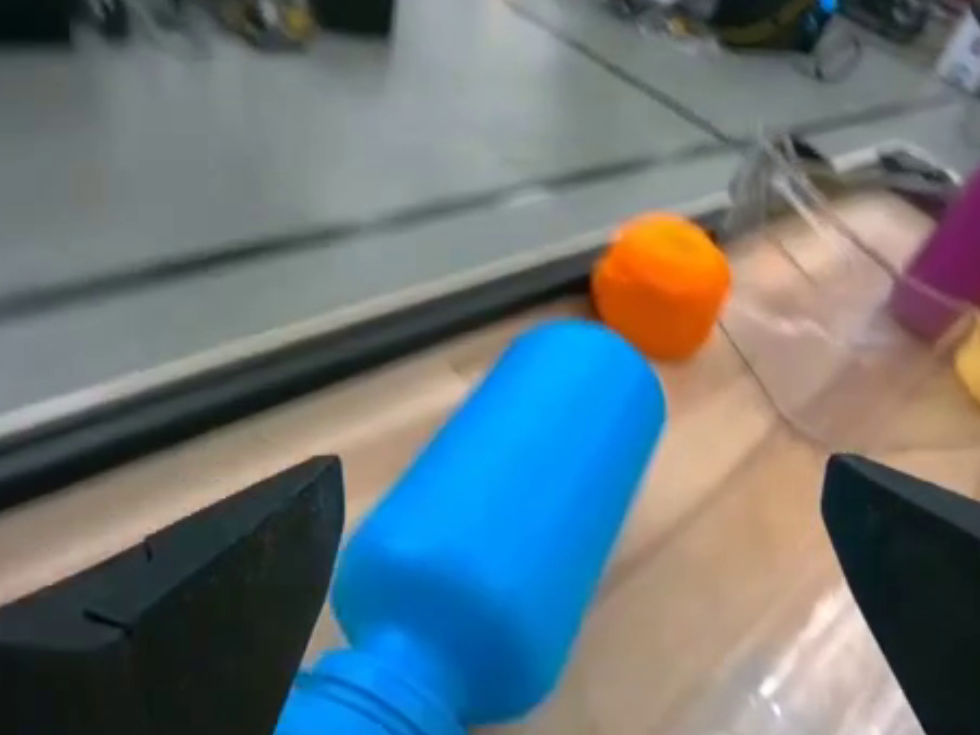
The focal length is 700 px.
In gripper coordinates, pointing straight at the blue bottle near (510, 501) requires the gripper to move down.
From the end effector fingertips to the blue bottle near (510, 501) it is 9.6 centimetres.
